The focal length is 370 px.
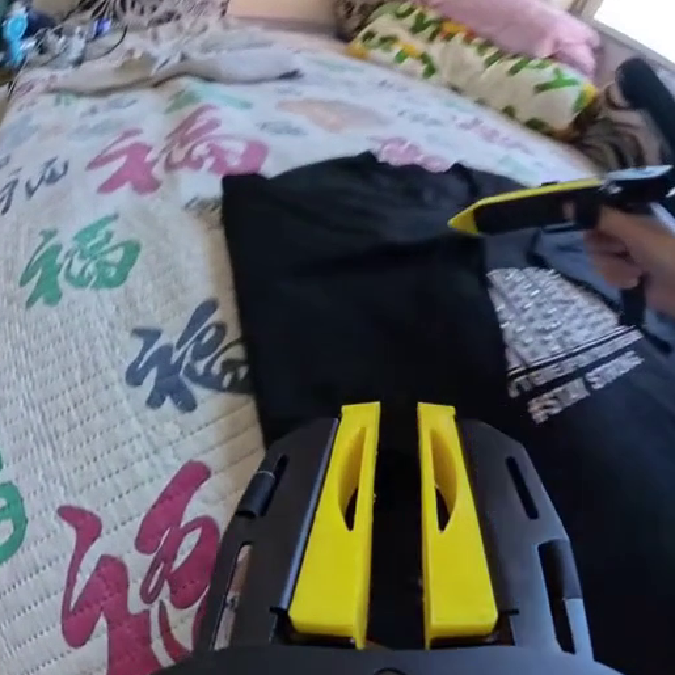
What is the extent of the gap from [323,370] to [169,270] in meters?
0.16

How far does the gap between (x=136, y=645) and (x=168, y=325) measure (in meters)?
0.20

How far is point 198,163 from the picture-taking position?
0.40 meters

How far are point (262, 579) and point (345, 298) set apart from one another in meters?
0.24

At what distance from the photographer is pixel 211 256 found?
12.00 inches

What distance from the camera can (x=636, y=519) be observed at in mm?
197

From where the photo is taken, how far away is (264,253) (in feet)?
1.00

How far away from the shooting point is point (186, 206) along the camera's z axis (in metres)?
0.35

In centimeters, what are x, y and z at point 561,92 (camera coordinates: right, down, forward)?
(72.9, -90.4, 99.4)

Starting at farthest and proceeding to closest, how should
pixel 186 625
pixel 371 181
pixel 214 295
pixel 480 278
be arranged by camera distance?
pixel 371 181 → pixel 480 278 → pixel 214 295 → pixel 186 625

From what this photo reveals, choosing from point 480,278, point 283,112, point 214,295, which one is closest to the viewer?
point 214,295

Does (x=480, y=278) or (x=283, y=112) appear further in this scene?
(x=283, y=112)

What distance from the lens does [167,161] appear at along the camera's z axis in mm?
410

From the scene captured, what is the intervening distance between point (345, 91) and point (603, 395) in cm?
84.4

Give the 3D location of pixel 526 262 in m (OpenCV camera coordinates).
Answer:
(0.218, -0.095, 0.396)

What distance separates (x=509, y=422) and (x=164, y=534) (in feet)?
0.77

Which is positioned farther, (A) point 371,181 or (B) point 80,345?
(A) point 371,181

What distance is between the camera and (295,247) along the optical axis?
31.6cm

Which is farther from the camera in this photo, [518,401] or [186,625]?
[518,401]

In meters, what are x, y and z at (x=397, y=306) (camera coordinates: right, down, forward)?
(0.048, -0.026, 0.292)

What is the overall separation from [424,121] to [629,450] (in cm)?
75.4

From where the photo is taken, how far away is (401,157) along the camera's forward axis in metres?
0.53

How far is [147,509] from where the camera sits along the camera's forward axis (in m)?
0.17
